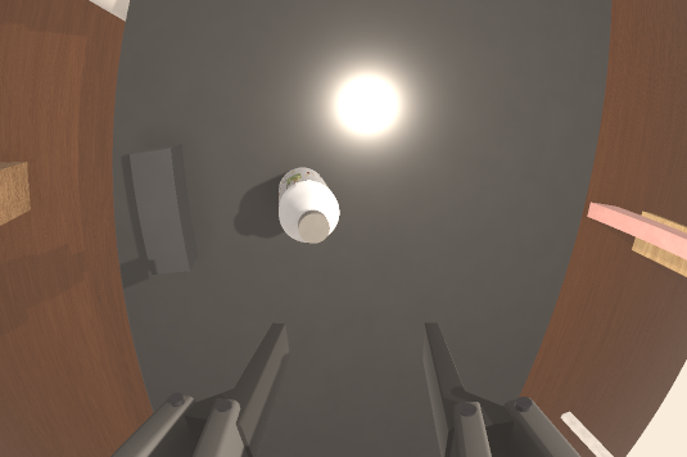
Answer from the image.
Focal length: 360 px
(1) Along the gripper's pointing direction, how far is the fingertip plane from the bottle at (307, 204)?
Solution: 23.3 centimeters
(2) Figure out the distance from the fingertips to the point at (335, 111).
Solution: 40.4 centimeters
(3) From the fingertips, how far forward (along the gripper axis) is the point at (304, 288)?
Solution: 38.5 centimeters
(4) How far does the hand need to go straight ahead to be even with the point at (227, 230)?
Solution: 35.1 centimeters
